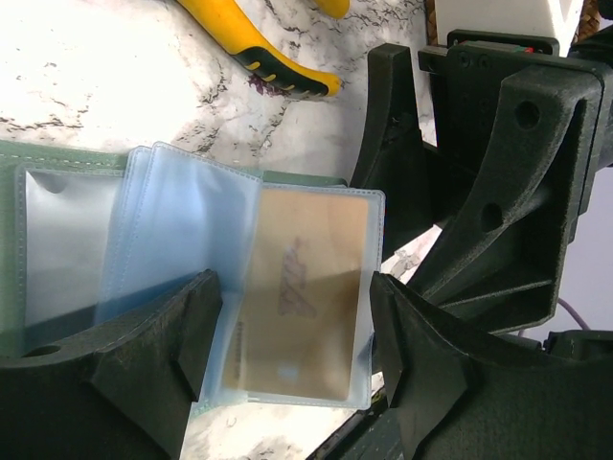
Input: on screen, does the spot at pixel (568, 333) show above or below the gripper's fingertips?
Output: In the photo, the spot at pixel (568, 333) is below the gripper's fingertips.
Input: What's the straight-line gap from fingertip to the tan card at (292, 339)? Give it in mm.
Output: The gap is 24 mm.
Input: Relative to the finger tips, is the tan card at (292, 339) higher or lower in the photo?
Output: In the photo, the tan card at (292, 339) appears lower than the finger tips.
